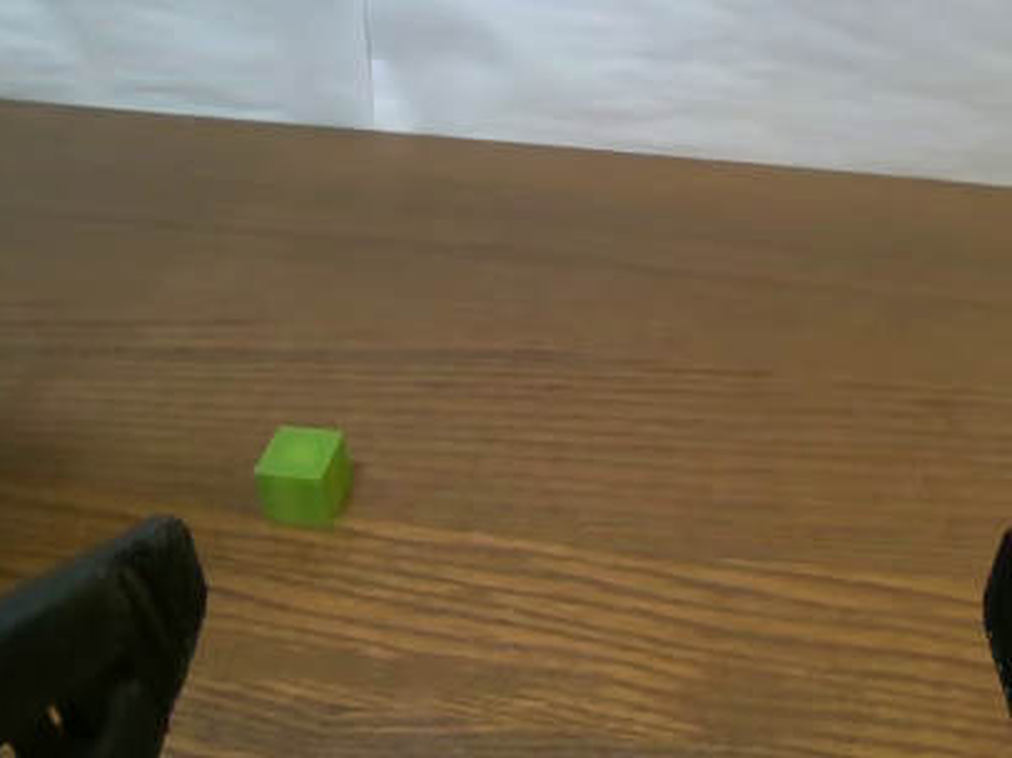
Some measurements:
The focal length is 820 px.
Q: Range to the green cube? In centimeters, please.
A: 31.0 centimetres
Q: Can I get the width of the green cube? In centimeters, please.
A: 3.5 centimetres
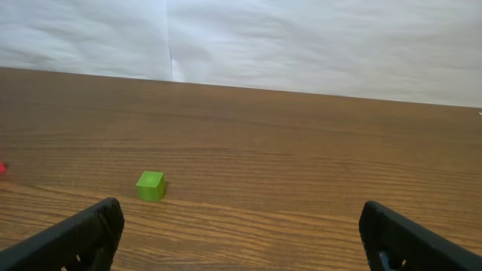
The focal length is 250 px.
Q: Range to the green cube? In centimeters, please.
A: 31.0 centimetres
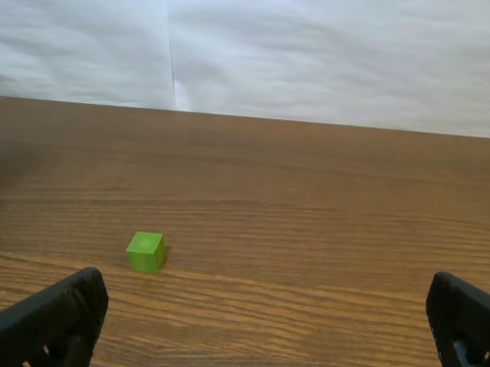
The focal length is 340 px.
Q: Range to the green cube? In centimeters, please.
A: 31.0 centimetres
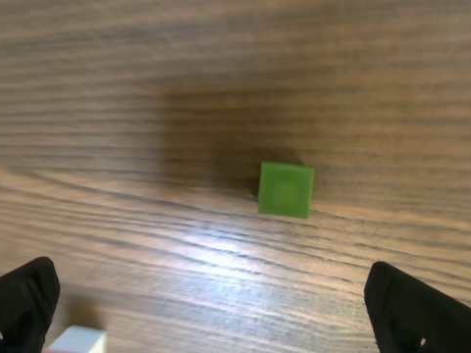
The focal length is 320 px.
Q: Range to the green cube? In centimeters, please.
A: 16.3 centimetres
